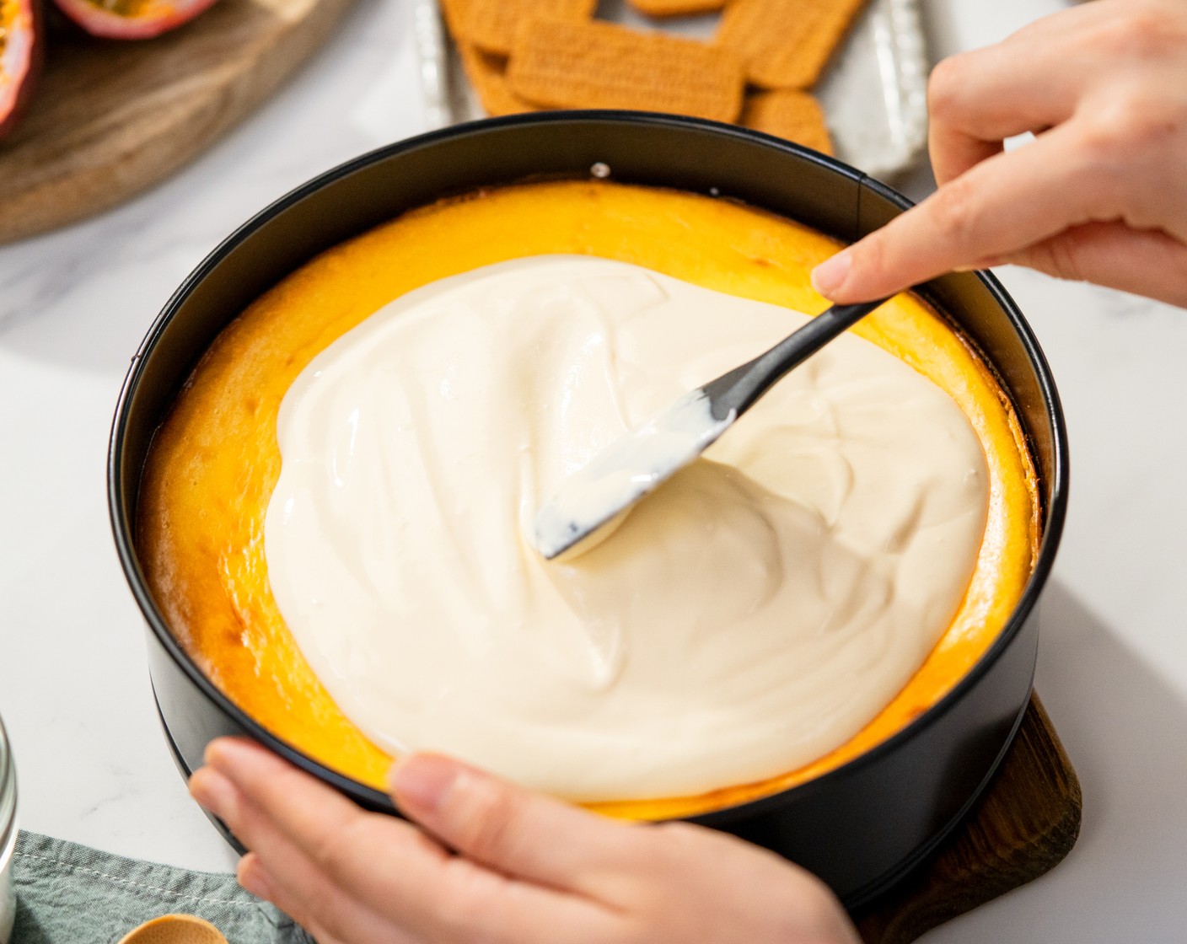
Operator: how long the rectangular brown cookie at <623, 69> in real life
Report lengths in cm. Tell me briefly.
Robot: The length of the rectangular brown cookie at <623, 69> is about 6.7 cm.
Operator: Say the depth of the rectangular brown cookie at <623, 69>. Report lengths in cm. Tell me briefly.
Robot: Looking through the camera, the rectangular brown cookie at <623, 69> is about 54.8 cm away.
